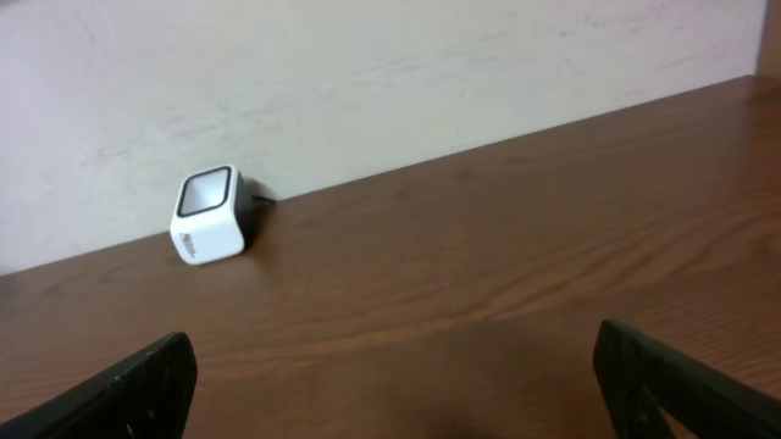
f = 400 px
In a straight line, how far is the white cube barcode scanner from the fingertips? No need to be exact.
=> 17 inches.
